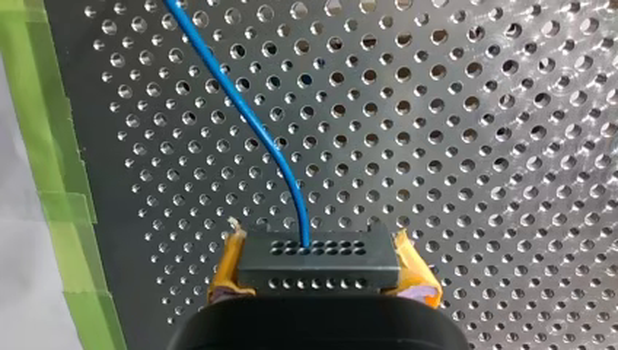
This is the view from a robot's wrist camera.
Operator: What distance separates the black connector from the camera? Reply in plain English.
Robot: Approximately 114 mm.
Operator: Checking: how far is the spot at pixel (115, 16) from my camera right now? Reply in plain English.
Robot: The depth is 272 mm.
